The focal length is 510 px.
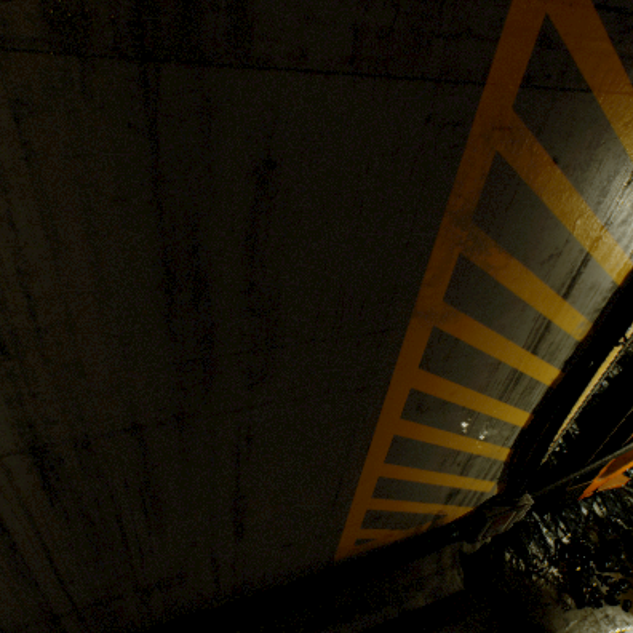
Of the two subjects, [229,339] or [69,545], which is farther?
[69,545]

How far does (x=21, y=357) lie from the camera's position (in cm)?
205

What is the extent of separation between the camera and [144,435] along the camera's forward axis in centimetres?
255

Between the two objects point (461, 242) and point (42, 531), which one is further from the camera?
point (42, 531)

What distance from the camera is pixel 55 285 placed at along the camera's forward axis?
1.93 metres

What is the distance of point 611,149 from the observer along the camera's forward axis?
2.50 m

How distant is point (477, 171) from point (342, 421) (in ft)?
5.25

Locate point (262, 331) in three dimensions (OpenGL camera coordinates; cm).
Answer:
(-24, -8, -241)

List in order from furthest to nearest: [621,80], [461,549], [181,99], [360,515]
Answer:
[461,549] > [360,515] > [621,80] > [181,99]

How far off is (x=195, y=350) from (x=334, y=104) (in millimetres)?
1166

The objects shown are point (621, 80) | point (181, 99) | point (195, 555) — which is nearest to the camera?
point (181, 99)

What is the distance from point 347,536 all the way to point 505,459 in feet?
5.18

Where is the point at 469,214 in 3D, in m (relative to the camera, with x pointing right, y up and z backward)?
(0.72, 0.46, -2.43)

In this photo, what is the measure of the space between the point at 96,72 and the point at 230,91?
1.26 feet

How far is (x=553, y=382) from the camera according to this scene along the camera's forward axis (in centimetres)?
380

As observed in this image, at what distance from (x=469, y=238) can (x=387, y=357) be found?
776 millimetres

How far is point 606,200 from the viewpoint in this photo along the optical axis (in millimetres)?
2713

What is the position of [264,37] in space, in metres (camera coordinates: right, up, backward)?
(-0.15, 0.83, -1.69)

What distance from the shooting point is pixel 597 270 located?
3.08 meters

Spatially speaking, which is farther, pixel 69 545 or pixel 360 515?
pixel 360 515

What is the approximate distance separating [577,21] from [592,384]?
294 cm

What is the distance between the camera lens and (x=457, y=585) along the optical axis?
527 cm

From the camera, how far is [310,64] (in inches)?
70.3
